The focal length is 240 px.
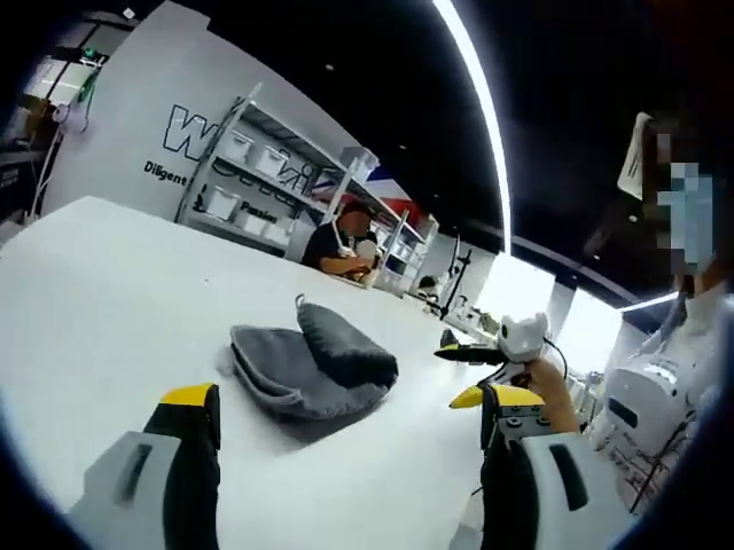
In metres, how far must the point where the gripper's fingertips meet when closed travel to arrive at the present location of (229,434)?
0.151

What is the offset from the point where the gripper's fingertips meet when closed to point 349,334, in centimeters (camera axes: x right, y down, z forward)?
(-1.5, 4.3, 26.5)

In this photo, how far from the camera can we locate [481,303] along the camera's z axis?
5.466 metres

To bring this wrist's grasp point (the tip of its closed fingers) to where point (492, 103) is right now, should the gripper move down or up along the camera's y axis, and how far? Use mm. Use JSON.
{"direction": "up", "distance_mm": 1556}

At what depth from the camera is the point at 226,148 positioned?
1.773 meters

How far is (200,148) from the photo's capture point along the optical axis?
180.7 centimetres

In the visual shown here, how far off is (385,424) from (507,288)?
6153 millimetres

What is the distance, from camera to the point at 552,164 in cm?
215.5

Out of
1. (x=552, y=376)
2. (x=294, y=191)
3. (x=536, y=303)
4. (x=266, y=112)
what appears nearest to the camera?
(x=552, y=376)

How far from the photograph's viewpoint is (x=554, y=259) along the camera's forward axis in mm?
4597

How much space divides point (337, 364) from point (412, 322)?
3.116ft

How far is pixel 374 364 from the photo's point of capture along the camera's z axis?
1.087ft

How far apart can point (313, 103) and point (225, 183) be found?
1794 millimetres

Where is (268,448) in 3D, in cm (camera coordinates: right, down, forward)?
(-8.4, 15.8, 17.0)

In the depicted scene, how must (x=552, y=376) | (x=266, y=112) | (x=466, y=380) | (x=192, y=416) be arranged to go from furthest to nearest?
(x=266, y=112), (x=466, y=380), (x=552, y=376), (x=192, y=416)

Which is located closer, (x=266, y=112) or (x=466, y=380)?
(x=466, y=380)

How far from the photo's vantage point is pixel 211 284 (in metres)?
0.460

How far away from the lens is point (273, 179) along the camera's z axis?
2.215 metres

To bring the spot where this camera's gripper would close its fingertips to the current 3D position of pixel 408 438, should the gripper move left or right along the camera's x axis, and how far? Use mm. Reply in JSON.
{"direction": "right", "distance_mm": 69}

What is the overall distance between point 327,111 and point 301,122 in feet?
1.783

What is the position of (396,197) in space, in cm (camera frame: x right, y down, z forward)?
(77.3, -170.4, 495.0)

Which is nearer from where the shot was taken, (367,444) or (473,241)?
(367,444)

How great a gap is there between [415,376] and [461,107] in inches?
119.77

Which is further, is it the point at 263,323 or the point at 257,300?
the point at 257,300

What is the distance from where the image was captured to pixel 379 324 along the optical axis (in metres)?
0.840

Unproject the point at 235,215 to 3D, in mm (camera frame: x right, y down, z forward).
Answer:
(-1321, -650, 2269)

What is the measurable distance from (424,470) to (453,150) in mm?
3902
